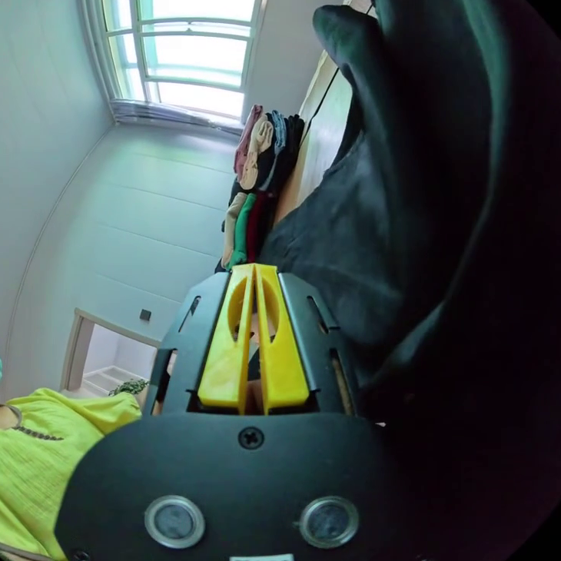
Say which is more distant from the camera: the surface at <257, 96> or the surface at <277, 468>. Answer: the surface at <257, 96>
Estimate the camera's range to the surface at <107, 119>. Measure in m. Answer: 2.10 m
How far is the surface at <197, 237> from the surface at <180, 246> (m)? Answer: 0.21 m
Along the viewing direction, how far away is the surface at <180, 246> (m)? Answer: 2.19 m
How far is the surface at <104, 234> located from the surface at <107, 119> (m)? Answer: 2.05 m
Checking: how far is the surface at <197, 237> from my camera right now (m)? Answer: 2.24 m
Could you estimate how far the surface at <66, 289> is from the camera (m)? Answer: 1.81 m
